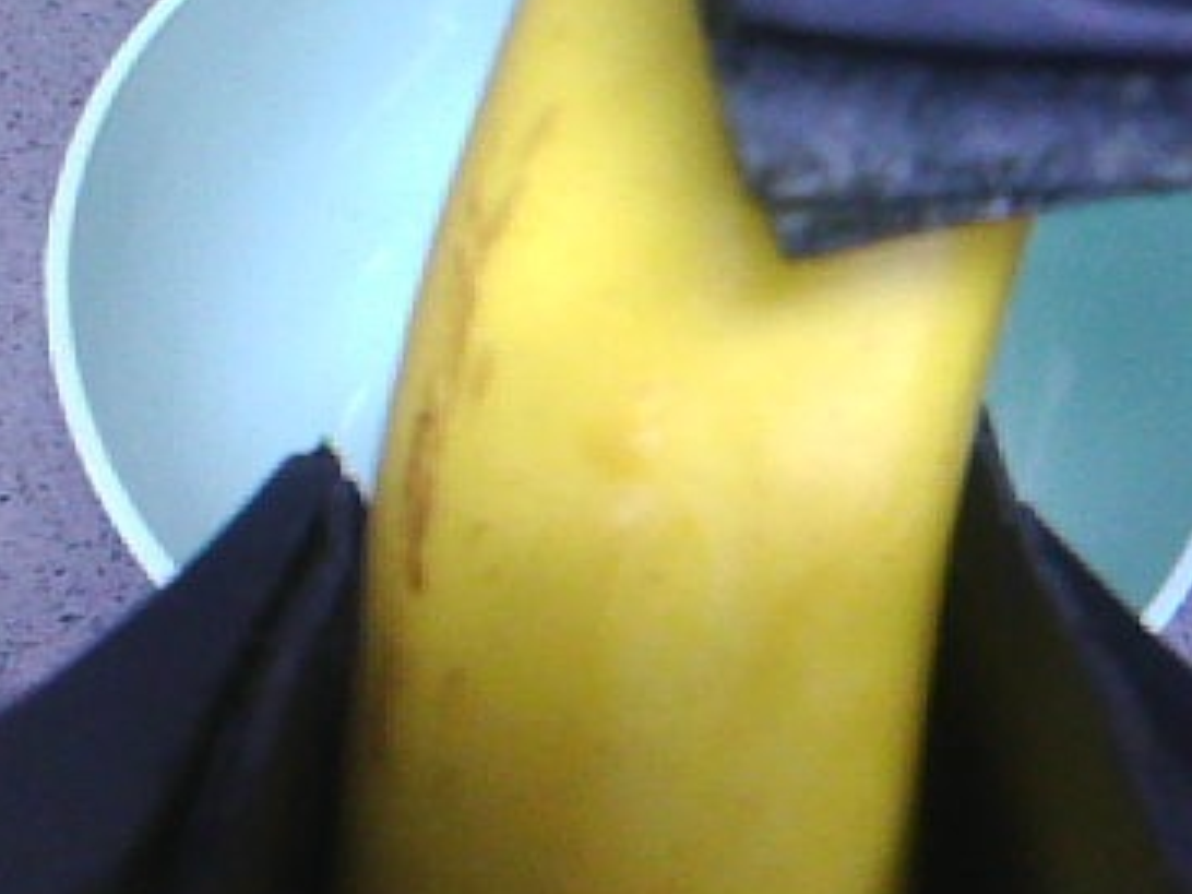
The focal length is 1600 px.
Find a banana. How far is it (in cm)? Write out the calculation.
Location: (676, 456)
Edges: (428, 270), (987, 358)
Size in the image = sqrt((987 - 428)^2 + (358 - 270)^2) = 566 px
Physical size ≈ 3.7 cm
Distance = focal length * physical size / size in the image = 1600 * 3.7 / 566 = 10.5 cm
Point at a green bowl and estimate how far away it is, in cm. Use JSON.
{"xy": [266, 139], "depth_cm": 31.0}
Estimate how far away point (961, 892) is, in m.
0.10
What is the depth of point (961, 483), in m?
0.11
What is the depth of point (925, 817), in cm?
10.9
